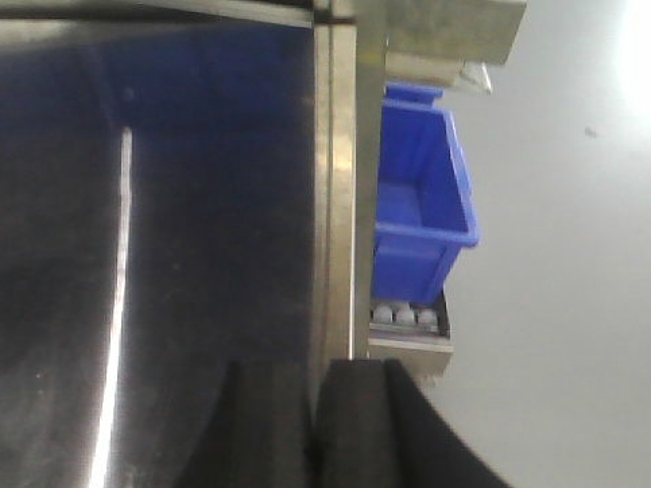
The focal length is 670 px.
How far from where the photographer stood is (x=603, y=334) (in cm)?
123.3

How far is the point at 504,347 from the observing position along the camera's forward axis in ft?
3.977

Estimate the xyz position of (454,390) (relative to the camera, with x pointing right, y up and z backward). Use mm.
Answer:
(220, -249, -1149)

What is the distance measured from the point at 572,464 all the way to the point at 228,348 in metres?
0.912

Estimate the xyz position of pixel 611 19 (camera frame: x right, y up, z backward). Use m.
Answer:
(0.896, 0.706, -2.110)

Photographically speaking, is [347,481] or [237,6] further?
[237,6]

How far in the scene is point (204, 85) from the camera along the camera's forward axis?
488mm

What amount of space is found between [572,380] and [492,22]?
0.761 m

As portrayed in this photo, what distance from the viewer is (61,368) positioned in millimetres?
304

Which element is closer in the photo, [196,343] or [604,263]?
[196,343]

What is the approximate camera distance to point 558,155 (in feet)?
5.296

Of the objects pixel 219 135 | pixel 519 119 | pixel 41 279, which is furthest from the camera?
pixel 519 119

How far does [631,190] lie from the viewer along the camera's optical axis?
1.522m

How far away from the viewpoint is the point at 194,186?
39.9cm

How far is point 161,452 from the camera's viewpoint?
10.80 inches

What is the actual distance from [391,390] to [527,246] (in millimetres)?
1353

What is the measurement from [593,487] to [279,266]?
88.6 cm

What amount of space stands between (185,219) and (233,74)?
0.166 metres

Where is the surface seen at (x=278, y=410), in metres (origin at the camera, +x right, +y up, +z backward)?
(-0.007, -0.025, -0.099)

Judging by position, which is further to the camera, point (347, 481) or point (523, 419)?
point (523, 419)

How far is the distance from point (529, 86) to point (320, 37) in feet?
4.698

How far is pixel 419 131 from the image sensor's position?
118.4 centimetres

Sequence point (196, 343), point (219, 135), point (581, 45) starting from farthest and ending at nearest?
point (581, 45), point (219, 135), point (196, 343)
